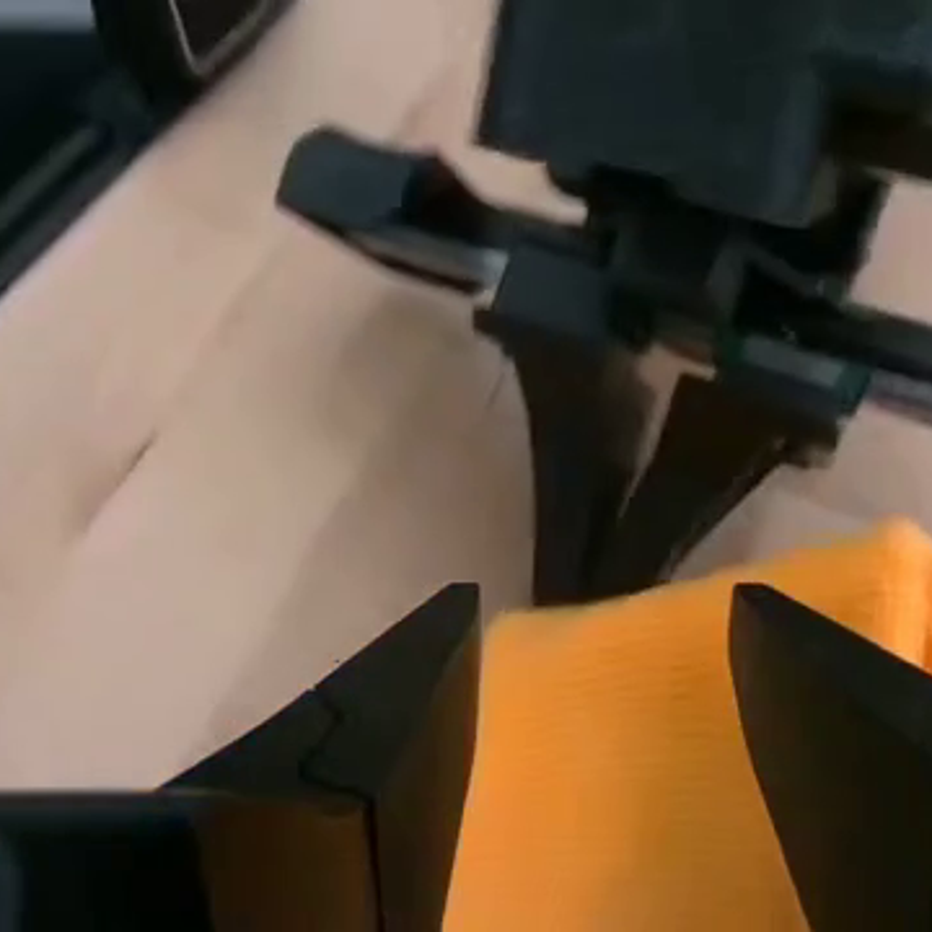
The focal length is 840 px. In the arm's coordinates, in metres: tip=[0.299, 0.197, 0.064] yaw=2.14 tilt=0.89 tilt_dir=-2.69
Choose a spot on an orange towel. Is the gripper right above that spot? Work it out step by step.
Orange towel: pixel (588, 682)
Going straight down, the gripper lands at: (530, 746)
Offset right in the image ~ 0.005 m
Offset up in the image ~ 0.004 m
Image right, in the arm's axes = (cos(yaw), sin(yaw)) = (cos(2.14), sin(2.14)) = (-0.539, 0.842)
Image up, in the arm's axes = (-sin(yaw), cos(yaw)) = (-0.842, -0.539)
Move = offset right * image right + offset up * image up = 0.005 * (-0.539, 0.842) + 0.004 * (-0.842, -0.539) = (-0.006, 0.002) m
New position = tip + move = (0.299, 0.197) + (-0.006, 0.002) = (0.293, 0.199) m
Length of the move = sqrt((-0.006)**2 + 0.002**2) = 0.006 m
Lined up (within 0.02 m)? 0.006 < 0.02, so yes
